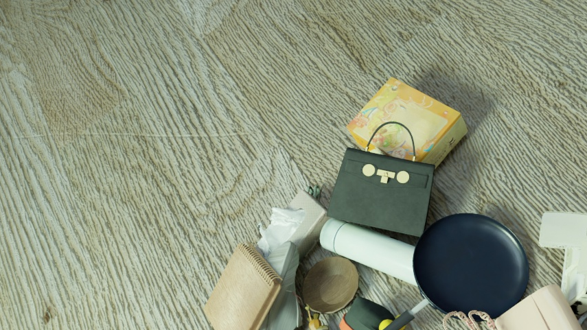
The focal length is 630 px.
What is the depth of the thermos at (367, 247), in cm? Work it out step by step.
Edges: (321, 228), (412, 265)
Physical size across the line of sight ≈ 18.2 cm
Size in the image = √((412 − 321)² + (265 − 228)²) = 98 px
Depth = focal length × physical size ÷ size in the image = 630 × 18.2 ÷ 98 = 117.0 cm
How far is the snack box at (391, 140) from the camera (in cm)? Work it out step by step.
Edges: (364, 105), (451, 150)
Physical size across the line of sight ≈ 19.5 cm
Size in the image = √((451 − 364)² + (150 − 105)²) = 98 px
Depth = focal length × physical size ÷ size in the image = 630 × 19.5 ÷ 98 = 125.4 cm
